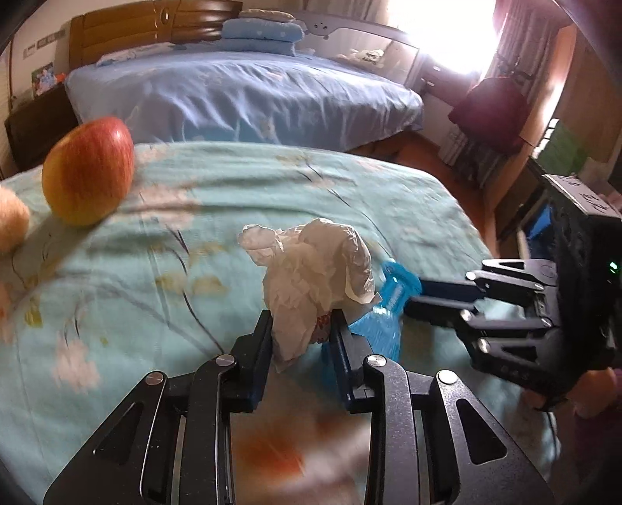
sensor-to-blue flowered cover located at [241, 101] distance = 32.6 centimeters
distance camera to the pale turquoise floral cloth located at [202, 249] = 15.9 centimeters
d_depth(the surface at [450, 118], the surface at [128, 326]) = 145.0 centimeters
the surface at [238, 344] distance from lens = 8.8 centimeters
the surface at [469, 202] vs the surface at [317, 370] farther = the surface at [469, 202]
the surface at [203, 189] distance from lens = 19.5 centimeters
the surface at [364, 326] z-depth = 12.5 centimeters
